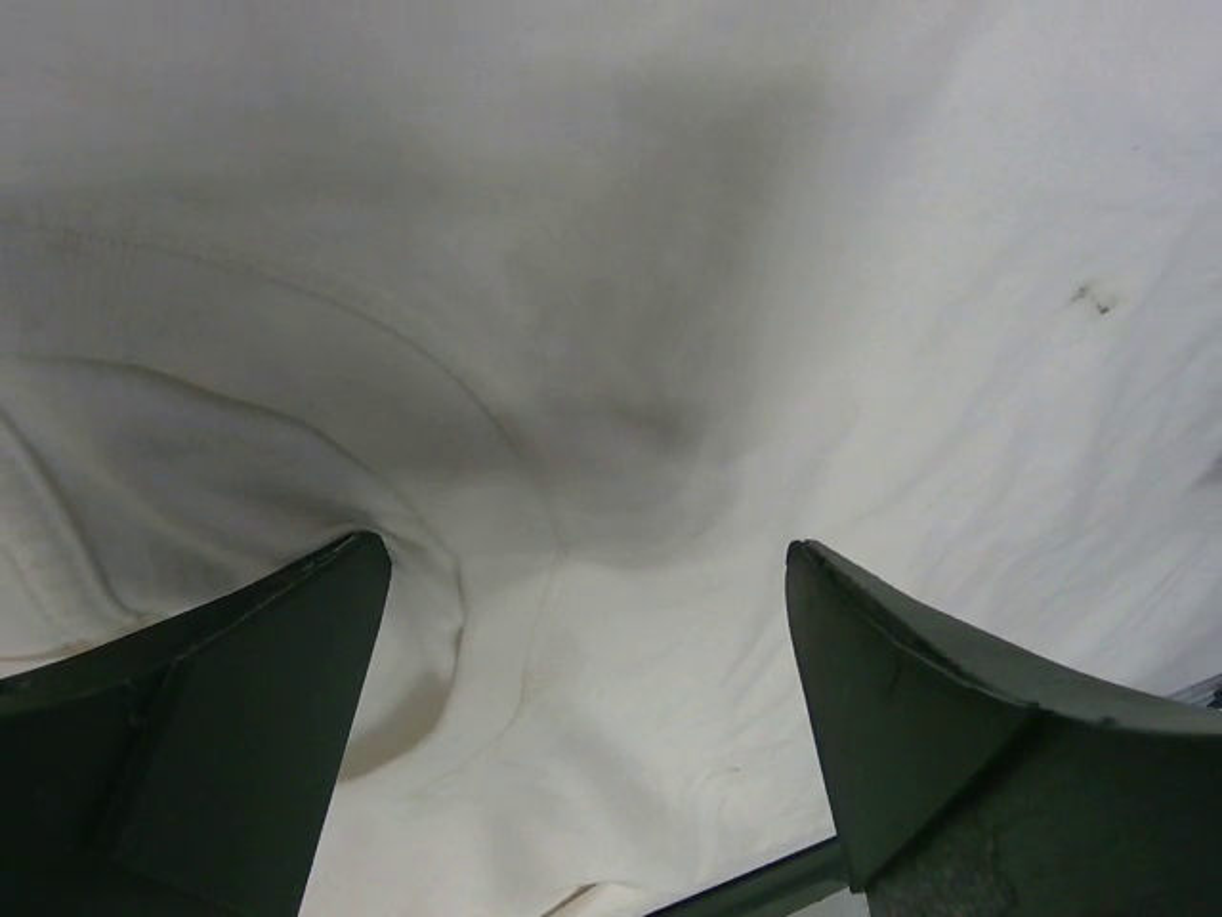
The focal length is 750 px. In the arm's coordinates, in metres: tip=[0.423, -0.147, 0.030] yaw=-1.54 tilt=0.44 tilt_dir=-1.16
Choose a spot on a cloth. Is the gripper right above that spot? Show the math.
Cloth: pixel (592, 300)
Going straight down, the gripper lands at: (552, 497)
Offset right in the picture: about 0.010 m
Offset up in the picture: about 0.046 m
Picture right, in the arm's axes = (cos(yaw), sin(yaw)) = (cos(-1.54), sin(-1.54)) = (0.031, -1.000)
Picture up, in the arm's axes = (-sin(yaw), cos(yaw)) = (1.000, 0.031)
Move = offset right * picture right + offset up * picture up = 0.010 * (0.031, -1.000) + 0.046 * (1.000, 0.031) = (0.046, -0.009) m
Target = tip + move = (0.423, -0.147) + (0.046, -0.009) = (0.469, -0.156) m
Distance to move = sqrt(0.046^2 + (-0.009)^2) = 0.047 m
Lined up (within 0.02 m)? 0.047 >= 0.02, so no
